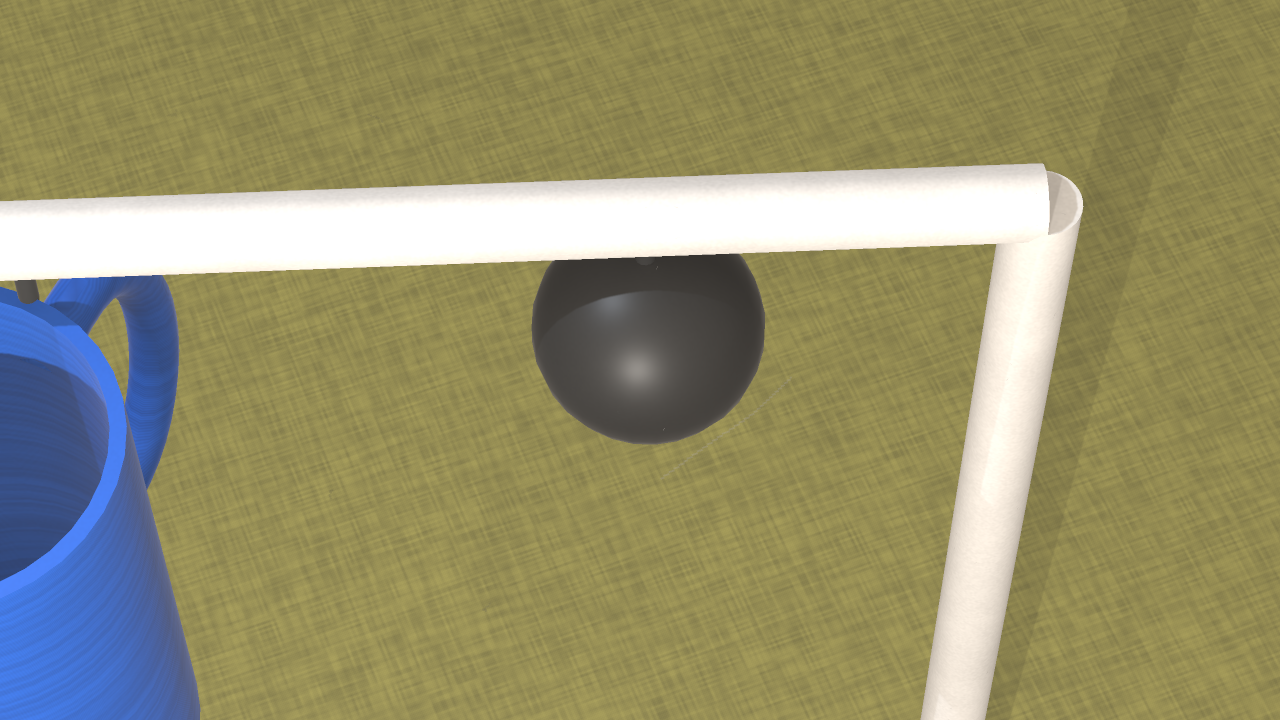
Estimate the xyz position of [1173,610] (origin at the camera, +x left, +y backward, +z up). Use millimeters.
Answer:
(-153, -1029, -72)

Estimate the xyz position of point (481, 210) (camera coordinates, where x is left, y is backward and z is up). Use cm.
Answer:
(2.7, -62.3, 2.6)

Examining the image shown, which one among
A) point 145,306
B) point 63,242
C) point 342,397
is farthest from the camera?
point 342,397

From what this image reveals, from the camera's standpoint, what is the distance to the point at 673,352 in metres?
0.638

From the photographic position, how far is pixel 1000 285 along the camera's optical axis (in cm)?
64.8

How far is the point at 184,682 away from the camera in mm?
701

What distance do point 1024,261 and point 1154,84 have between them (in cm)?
50.9

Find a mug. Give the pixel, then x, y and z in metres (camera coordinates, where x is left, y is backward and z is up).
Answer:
[110, 566], at (0.093, -0.632, -0.036)

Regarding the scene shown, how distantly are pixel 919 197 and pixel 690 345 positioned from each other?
4.9 centimetres

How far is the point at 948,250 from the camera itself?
1097mm

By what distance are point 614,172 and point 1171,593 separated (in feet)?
0.717

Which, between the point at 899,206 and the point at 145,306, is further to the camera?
the point at 145,306

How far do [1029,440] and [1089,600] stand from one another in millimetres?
350

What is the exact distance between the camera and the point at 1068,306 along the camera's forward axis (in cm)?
108.6

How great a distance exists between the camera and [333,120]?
1122mm

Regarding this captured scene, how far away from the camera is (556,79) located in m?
1.131

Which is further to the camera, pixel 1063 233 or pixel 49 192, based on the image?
pixel 49 192

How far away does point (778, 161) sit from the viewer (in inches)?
43.89
